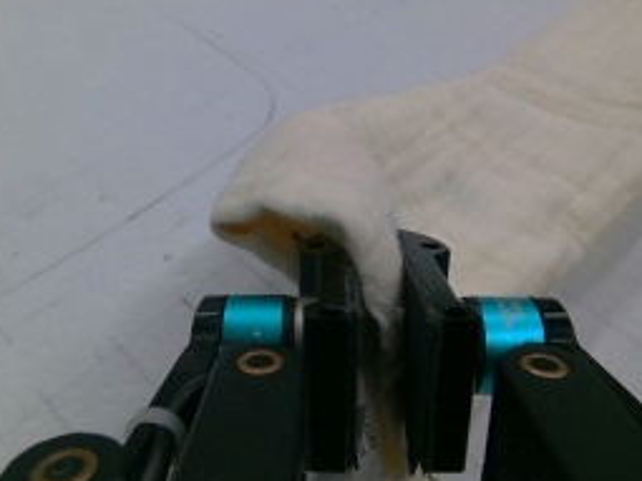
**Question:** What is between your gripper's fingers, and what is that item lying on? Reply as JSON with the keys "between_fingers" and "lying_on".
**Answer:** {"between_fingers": "cream cloth", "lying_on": "whitish surface"}

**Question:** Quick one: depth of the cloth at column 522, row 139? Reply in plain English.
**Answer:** Around 16.9 cm.

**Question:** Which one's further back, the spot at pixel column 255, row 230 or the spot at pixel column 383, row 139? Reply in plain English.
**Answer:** The spot at pixel column 383, row 139 lies farther out.

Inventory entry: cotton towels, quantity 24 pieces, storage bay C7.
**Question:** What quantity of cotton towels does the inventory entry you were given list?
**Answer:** The entry lists 24 pieces.

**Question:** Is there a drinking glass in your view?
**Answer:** No, there is no drinking glass in view.

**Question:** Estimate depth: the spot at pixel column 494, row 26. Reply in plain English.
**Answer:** The depth is 25.1 cm.

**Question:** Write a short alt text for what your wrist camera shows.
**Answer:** A black robot gripper with teal accents pinches a cream-coloured cloth over a pale, marked surface.

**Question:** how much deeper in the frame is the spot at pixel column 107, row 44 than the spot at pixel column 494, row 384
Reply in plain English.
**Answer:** 14.0 cm behind.

